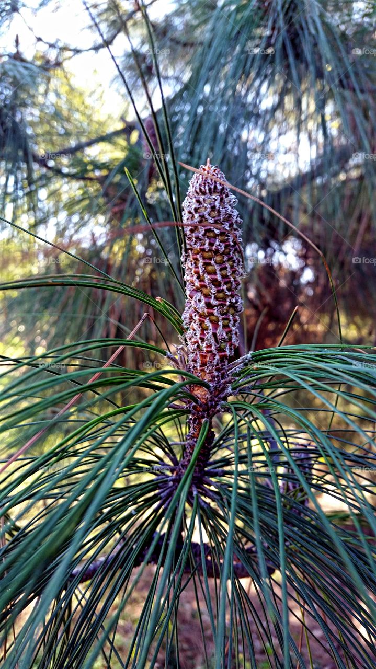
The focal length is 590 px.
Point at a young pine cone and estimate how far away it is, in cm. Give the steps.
Position in the image: (212, 274)
Edge pixels: (208, 160), (214, 387)
Size in the image = sqrt((214 - 208)**2 + (387 - 160)**2) = 227 px
True size ~ 8.8 cm
Depth = focal length * true size / size in the image = 590 * 8.8 / 227 = 22.9 cm
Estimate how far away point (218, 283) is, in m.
0.23
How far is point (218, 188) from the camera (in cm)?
22.6
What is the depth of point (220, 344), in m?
0.23
